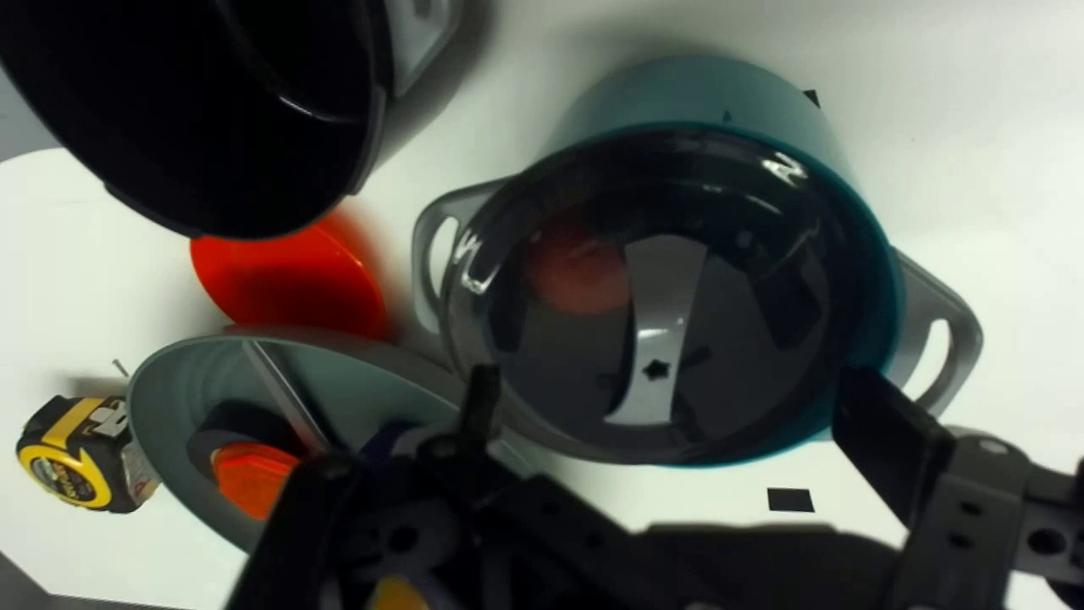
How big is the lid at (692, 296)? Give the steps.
Physical size ~ 11.3 cm
Edges: (444, 296), (899, 296)
Apparent size = 899 - 444 = 455 px
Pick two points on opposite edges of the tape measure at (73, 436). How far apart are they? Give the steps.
Physical size ~ 7.6 cm
Edges: (56, 396), (105, 510)
Apparent size = sqrt((105 - 56)**2 + (510 - 396)**2) = 124 px
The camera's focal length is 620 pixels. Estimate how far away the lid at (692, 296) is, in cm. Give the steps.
Depth = focal length * physical size / apparent size = 620 * 11.3 / 455 = 15.4 cm
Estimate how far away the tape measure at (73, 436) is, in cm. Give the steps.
Depth = focal length * physical size / apparent size = 620 * 7.6 / 124 = 38.0 cm
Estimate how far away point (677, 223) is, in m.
0.145
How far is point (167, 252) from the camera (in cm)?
31.2
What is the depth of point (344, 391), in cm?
31.3
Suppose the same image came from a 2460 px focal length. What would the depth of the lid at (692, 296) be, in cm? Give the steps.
Depth = focal length * physical size / apparent size = 2460 * 11.3 / 455 = 61.1 cm
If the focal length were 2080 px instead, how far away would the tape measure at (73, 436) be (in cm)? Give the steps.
Depth = focal length * physical size / apparent size = 2080 * 7.6 / 124 = 127.5 cm
